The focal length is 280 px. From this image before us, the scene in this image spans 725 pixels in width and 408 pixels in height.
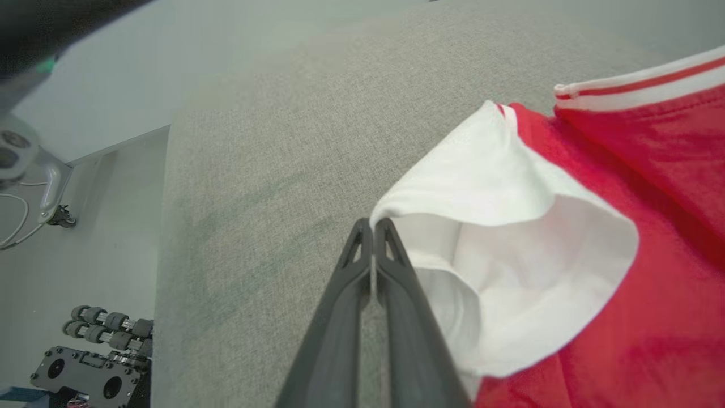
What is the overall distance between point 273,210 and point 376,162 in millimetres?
77

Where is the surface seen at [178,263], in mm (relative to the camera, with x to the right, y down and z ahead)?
(-123, 42, 187)

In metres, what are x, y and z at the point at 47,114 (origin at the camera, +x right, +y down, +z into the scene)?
(-0.757, -0.210, 0.638)

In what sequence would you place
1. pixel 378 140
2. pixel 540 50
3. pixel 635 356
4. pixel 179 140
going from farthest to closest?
pixel 179 140, pixel 540 50, pixel 378 140, pixel 635 356

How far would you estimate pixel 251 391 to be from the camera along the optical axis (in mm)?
130

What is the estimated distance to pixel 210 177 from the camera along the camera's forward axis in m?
0.23

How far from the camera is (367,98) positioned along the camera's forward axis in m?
0.24

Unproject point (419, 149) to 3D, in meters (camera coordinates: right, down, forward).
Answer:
(0.041, -0.036, 0.192)

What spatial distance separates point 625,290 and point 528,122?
10.7cm

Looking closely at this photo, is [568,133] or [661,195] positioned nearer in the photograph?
[661,195]

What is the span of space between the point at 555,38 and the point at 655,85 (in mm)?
199

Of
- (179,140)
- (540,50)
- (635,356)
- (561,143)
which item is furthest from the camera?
(179,140)

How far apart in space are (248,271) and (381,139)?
12.6 centimetres

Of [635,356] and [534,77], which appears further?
[534,77]

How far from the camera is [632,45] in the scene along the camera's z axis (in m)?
0.25

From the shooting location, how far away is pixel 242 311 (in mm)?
154

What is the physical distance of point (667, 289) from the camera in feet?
0.37

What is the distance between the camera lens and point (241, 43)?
68.0 cm

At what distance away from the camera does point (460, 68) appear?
24.6 cm

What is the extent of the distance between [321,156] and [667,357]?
205 millimetres

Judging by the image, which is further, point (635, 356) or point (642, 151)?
point (642, 151)

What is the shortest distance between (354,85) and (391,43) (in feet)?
0.28

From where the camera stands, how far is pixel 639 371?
0.10 meters
